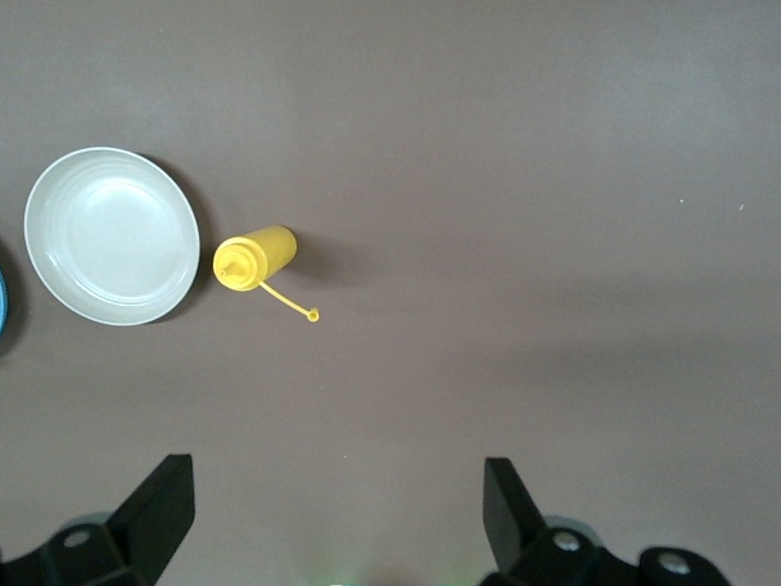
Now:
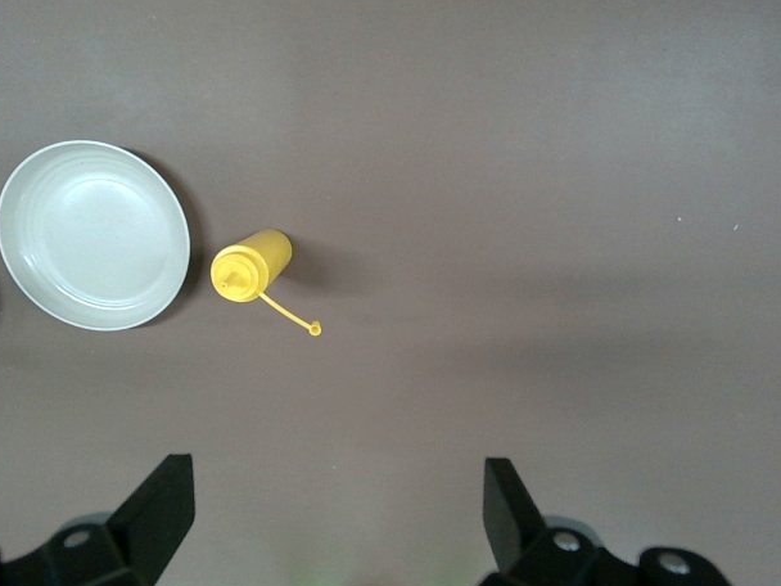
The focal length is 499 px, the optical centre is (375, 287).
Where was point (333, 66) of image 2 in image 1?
[329, 66]
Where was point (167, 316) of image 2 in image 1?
[182, 311]
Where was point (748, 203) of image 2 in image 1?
[753, 183]
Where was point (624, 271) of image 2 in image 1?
[627, 256]
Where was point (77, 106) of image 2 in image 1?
[94, 115]
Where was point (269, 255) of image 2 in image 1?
[271, 247]
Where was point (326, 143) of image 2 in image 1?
[326, 140]
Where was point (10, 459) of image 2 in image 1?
[43, 449]
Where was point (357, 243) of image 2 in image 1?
[359, 236]
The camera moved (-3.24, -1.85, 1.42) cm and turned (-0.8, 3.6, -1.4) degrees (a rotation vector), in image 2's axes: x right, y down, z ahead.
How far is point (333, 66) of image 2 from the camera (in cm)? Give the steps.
In image 1: (329, 66)
Lens distortion: small
With the camera's turn undone = (329, 66) rotated by (0.8, -3.6, 1.4) degrees = (302, 54)
Disparity in x = 302 - 333 = -31 px
Pixels from centre = 302 - 375 = -73 px
Depth = (focal length * move right - pixels from centre * move ahead) / disparity = (499 * (-3.24) - (-73) * 1.42) / (-31) = (-1616.76 - (-103.66)) / (-31) = -1513.1 / (-31) = 48.8 cm
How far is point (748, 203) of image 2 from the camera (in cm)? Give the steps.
In image 1: (753, 183)
Lens distortion: small
With the camera's turn undone = (753, 183) rotated by (0.8, -3.6, 1.4) degrees = (709, 189)
Disparity in x = 709 - 748 = -39 px
Pixels from centre = 709 - 375 = 334 px
Depth = (focal length * move right - pixels from centre * move ahead) / disparity = (499 * (-3.24) - 334 * 1.42) / (-39) = (-1616.76 - 474.28) / (-39) = -2091.04 / (-39) = 53.6 cm
